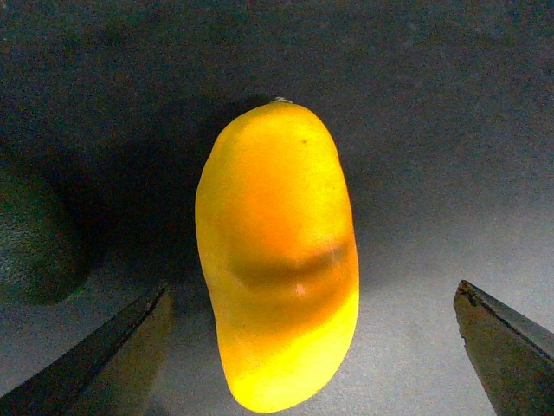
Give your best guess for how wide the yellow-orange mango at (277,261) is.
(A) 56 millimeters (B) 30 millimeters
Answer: (A)
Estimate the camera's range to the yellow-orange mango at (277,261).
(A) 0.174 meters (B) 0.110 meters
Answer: (B)
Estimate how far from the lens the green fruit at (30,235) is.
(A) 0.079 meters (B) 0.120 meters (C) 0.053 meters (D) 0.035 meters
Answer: (B)
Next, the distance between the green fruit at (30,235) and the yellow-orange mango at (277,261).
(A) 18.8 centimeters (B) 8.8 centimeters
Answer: (B)
